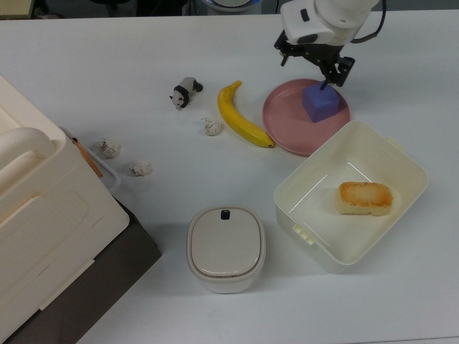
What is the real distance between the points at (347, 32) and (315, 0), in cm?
6.8
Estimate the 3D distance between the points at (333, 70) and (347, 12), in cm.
20.5
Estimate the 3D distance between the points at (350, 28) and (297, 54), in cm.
15.5
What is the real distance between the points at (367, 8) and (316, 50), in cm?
13.1
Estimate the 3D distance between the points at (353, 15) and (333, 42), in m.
0.066
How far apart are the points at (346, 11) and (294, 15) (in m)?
0.085
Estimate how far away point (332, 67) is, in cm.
79.9
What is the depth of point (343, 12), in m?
0.613
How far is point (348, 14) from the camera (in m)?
0.613
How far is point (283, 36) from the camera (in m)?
0.769
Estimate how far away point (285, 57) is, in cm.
81.9
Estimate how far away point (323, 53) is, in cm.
71.8
